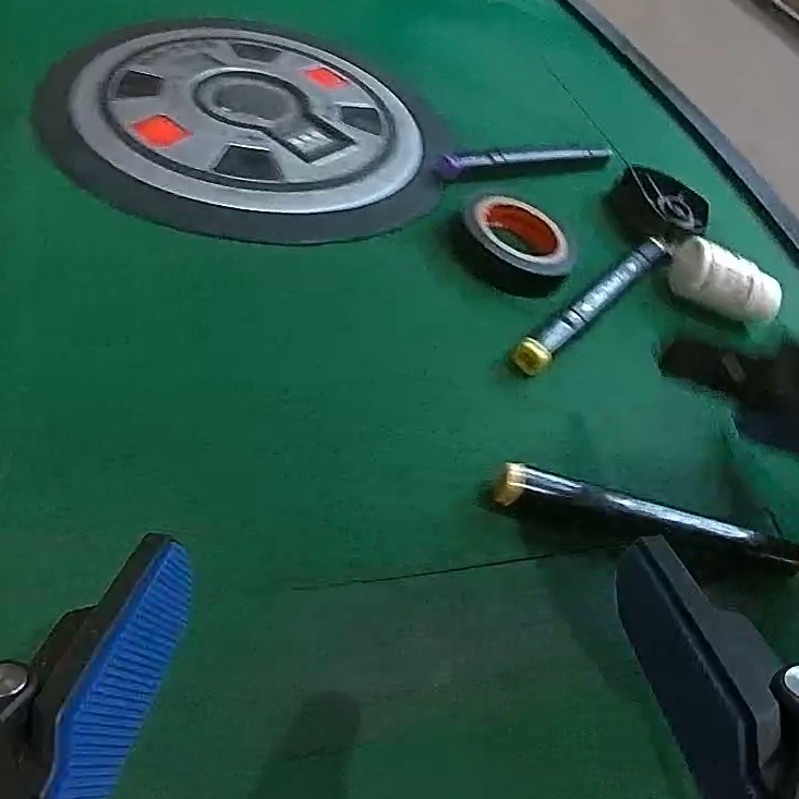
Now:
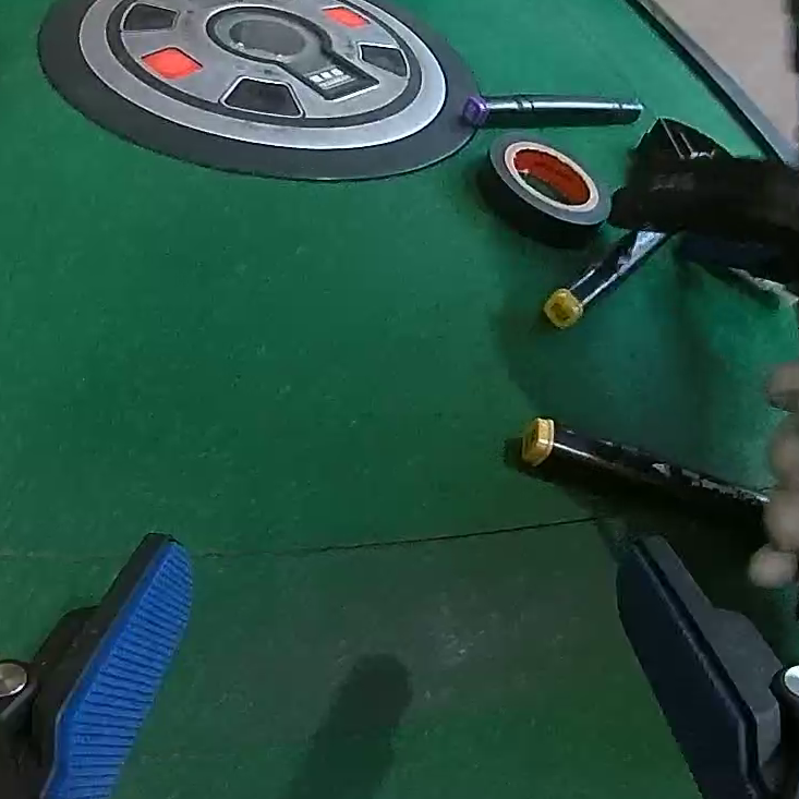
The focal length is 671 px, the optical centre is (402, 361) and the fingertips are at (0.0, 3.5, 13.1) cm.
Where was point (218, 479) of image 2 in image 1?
[213, 524]
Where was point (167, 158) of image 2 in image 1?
[159, 226]
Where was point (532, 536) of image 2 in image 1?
[503, 571]
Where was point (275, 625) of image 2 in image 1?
[263, 653]
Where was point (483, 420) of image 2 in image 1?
[455, 465]
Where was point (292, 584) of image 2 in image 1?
[277, 616]
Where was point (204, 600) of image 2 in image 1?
[200, 632]
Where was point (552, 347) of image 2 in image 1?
[521, 394]
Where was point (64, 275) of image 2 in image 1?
[70, 341]
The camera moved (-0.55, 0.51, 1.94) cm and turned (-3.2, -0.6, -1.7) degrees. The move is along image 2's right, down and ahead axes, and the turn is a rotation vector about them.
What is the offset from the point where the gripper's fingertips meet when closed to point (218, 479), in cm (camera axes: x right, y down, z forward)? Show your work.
In image 1: (213, 524)
Lens distortion: small
With the camera's turn undone = (213, 524) rotated by (3.2, 0.6, 1.7) degrees = (219, 479)
Disparity in x = 219 - 218 = 1 px, too small to triangulate
Depth by eye: about 17.0 cm
Right of the camera: about -4.8 cm
Down from the camera: about 3.1 cm
Offset = (right, down, depth) - fingertips = (-4.8, 3.1, 17.0) - (0.0, 3.5, 13.1) = (-4.8, -0.4, 3.9) cm
Between the fingers? no
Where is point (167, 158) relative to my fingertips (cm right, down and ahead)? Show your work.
In image 1: (159, 226)
Lens distortion: too large to triangulate
Depth by eye: about 23.5 cm
Right of the camera: about -8.9 cm
Down from the camera: about -7.7 cm
Offset = (right, down, depth) - fingertips = (-8.9, -7.7, 23.5) - (0.0, 3.5, 13.1) = (-8.9, -11.2, 10.4) cm
Between the fingers? no
